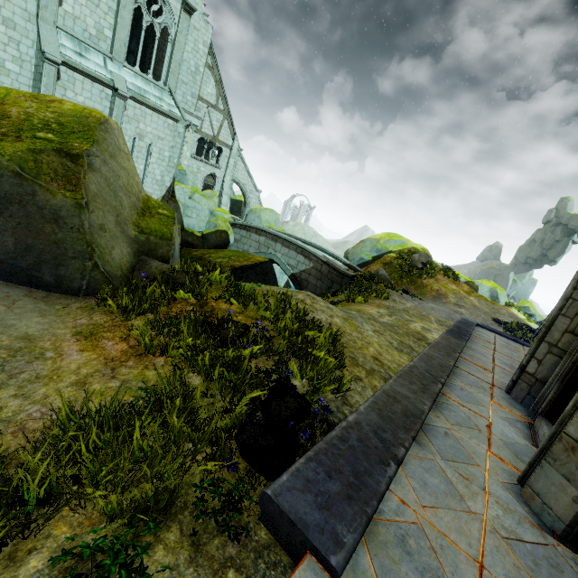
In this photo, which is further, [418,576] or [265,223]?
[265,223]

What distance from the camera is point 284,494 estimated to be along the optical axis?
231cm

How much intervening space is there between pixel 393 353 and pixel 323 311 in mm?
1909

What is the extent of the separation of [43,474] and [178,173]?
23.2 m

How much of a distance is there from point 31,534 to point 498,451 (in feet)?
17.2

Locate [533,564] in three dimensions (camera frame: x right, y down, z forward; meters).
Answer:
(2.16, 2.44, 2.56)

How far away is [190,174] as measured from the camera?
2183cm

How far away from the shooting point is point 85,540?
6.03 ft

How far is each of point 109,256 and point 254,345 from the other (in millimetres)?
3606

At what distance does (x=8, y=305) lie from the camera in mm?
4215

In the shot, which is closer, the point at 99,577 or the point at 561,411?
the point at 99,577

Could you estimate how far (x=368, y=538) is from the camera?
229cm

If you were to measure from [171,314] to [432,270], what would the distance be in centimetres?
1943

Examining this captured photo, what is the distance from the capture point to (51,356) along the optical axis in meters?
3.52

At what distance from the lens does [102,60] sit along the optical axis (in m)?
15.5

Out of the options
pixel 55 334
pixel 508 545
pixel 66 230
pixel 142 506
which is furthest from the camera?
pixel 66 230

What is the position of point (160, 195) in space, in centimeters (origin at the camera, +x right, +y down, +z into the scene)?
(-909, -661, 2042)

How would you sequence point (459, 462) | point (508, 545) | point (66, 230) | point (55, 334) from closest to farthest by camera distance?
point (508, 545), point (459, 462), point (55, 334), point (66, 230)

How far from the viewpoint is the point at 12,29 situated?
1327cm

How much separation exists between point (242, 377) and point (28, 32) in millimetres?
20303

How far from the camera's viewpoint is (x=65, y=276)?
5.04 meters

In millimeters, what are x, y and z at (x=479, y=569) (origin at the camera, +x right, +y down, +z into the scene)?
(1546, 2280, 2350)

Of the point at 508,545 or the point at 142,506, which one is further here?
the point at 508,545
